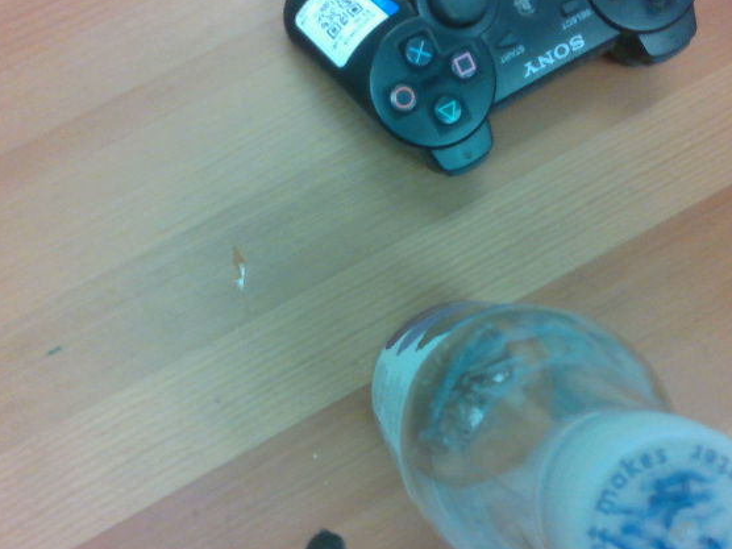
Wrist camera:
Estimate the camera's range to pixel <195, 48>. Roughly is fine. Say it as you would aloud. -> Three hundred twenty millimetres.
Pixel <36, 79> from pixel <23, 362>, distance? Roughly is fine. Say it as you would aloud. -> One hundred nine millimetres.
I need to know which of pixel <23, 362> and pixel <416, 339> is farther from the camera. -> Pixel <23, 362>.
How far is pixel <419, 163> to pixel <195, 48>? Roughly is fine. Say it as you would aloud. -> One hundred one millimetres.
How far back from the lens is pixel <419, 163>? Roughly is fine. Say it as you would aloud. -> Three hundred twenty-five millimetres.
